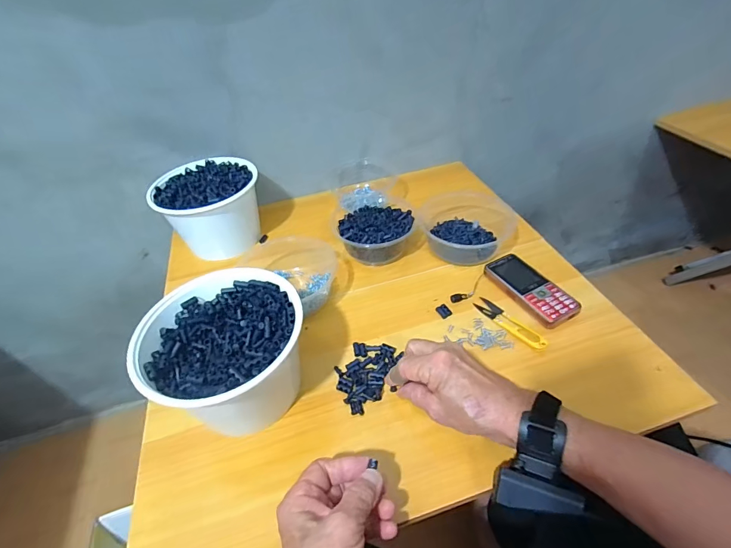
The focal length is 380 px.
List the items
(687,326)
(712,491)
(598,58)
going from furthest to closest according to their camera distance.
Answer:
(687,326) → (598,58) → (712,491)

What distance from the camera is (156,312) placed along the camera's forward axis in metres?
0.416

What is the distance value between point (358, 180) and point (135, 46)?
1.357 ft

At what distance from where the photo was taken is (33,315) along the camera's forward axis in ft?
2.625

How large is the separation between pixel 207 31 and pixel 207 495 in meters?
0.595

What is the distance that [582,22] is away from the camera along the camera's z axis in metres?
0.700

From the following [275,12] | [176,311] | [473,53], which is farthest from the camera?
[473,53]

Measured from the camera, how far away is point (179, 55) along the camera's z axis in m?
0.562

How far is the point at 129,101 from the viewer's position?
58.8 centimetres

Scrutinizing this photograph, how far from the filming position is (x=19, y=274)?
2.432ft

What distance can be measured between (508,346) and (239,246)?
0.454 metres

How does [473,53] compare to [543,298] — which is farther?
[473,53]

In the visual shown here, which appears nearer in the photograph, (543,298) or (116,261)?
(543,298)

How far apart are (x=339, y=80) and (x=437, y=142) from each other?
0.779ft

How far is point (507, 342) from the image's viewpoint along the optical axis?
47.4 cm

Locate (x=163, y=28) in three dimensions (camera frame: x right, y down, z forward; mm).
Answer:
(-283, -343, 538)

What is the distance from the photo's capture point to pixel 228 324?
44.7 cm

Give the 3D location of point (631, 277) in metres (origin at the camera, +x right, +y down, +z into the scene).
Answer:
(0.871, 0.011, 1.240)

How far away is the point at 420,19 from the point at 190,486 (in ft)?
2.383

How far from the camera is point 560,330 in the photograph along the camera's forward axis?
47.6 cm

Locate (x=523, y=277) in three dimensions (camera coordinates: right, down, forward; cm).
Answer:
(22.4, 0.5, 53.7)

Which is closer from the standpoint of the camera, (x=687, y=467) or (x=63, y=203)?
(x=687, y=467)

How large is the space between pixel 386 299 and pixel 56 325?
0.746 metres
